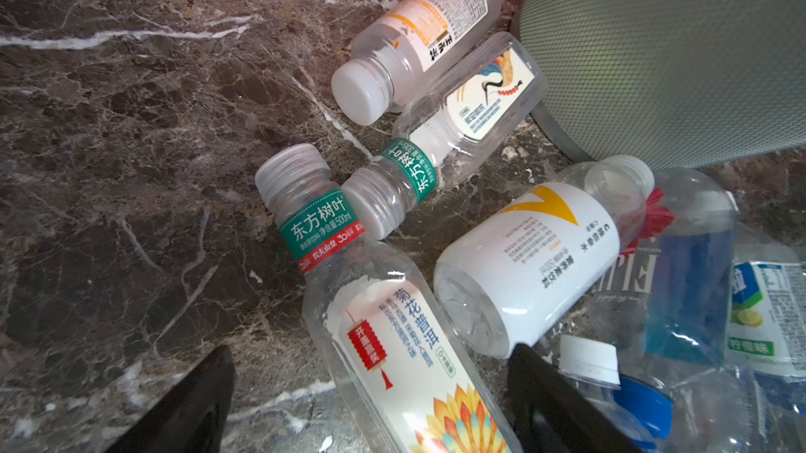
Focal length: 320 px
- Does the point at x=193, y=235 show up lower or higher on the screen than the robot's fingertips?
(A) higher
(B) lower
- A
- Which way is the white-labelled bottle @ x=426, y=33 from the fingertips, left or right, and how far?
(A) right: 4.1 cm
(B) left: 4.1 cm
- A
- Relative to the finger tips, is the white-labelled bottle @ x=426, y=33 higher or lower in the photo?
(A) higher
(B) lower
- A
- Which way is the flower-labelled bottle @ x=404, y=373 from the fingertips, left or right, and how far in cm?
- right: 1.7 cm
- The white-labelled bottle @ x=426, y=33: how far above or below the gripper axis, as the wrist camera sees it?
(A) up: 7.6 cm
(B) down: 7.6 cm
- A
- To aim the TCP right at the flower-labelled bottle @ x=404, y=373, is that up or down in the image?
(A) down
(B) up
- A
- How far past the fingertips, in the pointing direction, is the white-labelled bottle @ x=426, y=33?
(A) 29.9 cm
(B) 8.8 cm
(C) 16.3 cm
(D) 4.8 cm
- C
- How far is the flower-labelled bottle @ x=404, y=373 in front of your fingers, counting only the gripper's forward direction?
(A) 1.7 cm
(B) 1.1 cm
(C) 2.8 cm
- C
